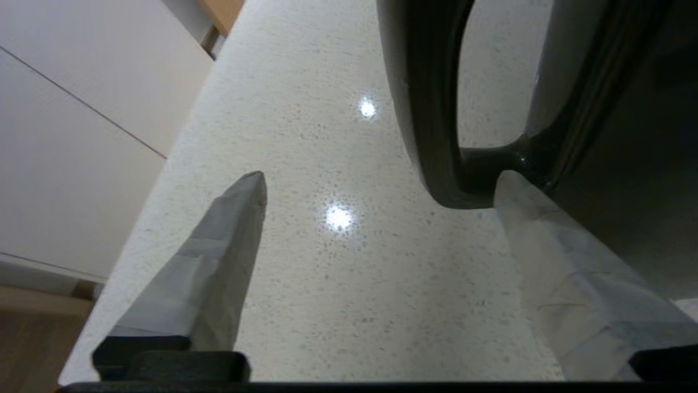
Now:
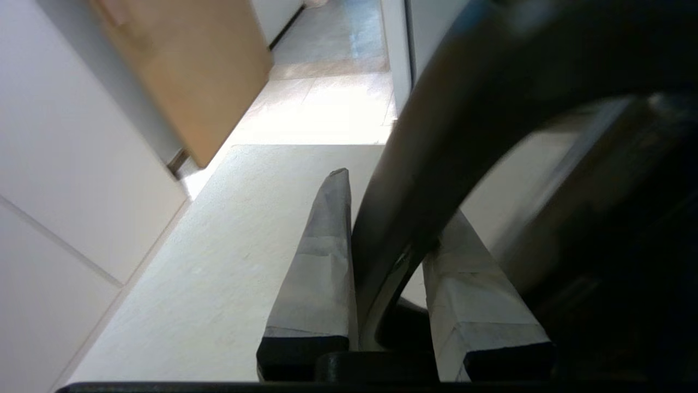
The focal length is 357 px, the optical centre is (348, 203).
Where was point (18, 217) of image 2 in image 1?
[72, 102]
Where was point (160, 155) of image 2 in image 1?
[193, 34]
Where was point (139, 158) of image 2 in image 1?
[171, 36]
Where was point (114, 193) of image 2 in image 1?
[155, 76]
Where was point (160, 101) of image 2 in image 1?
out of view
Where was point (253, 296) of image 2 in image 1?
[332, 93]
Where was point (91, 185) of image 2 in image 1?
[131, 68]
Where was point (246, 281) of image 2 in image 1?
[321, 80]
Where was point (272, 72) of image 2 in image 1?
out of view
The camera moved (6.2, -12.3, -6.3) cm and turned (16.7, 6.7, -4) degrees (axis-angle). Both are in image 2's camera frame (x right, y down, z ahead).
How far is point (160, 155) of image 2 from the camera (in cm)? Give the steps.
In image 1: (193, 34)
Lens distortion: small
With the camera's turn undone = (193, 34) rotated by (-16.7, -6.7, 4) degrees = (166, 132)
Parallax in y = 132 − 155 = -23 px
Pixels from centre = 132 − 203 = -71 px
Depth = (focal length × move down − pixels from centre × move ahead) ÷ parallax = (357 × (-12.3) − (-71) × (-6.3)) ÷ (-23) = (-4391.1 − 447.3) ÷ (-23) = -4838.4 ÷ (-23) = 210.4 cm
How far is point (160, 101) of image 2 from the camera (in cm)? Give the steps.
In image 1: out of view, so can't triangulate
Depth by eye ≈ 195.8 cm
